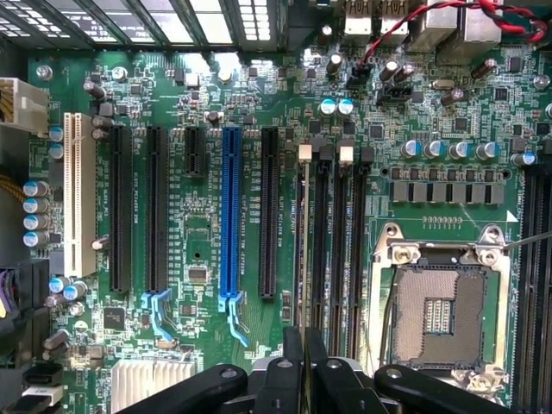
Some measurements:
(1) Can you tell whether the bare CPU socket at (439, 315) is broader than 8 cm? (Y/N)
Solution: N
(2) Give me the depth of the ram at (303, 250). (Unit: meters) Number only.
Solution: 0.185
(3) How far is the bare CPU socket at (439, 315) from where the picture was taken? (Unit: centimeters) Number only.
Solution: 18.8
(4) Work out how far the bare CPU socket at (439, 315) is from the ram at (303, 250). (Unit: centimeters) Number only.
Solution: 8.5
